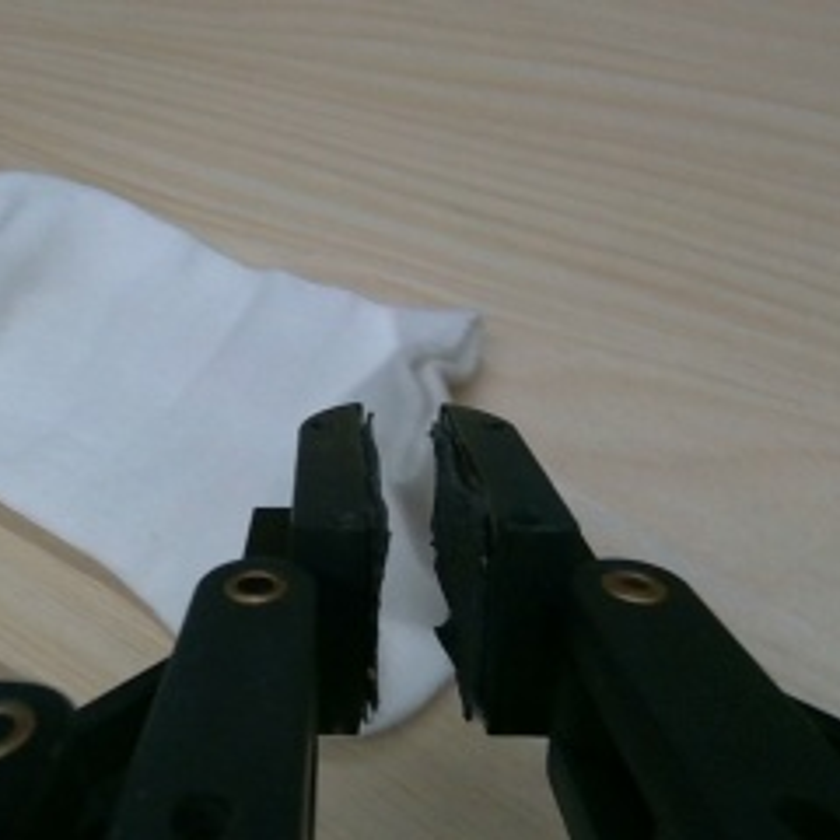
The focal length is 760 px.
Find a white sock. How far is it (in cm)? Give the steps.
Location: (103, 365)
Edge pixels: (102, 562), (245, 266)
Span in the image = sqrt((245 - 102)^2 + (562 - 266)^2) = 329 px
Physical span ≈ 7.9 cm
Distance from the camera = focal length * physical span / span in the image = 760 * 7.9 / 329 = 18.2 cm
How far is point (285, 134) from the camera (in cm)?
21.8
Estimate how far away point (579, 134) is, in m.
0.204
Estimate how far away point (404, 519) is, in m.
0.144
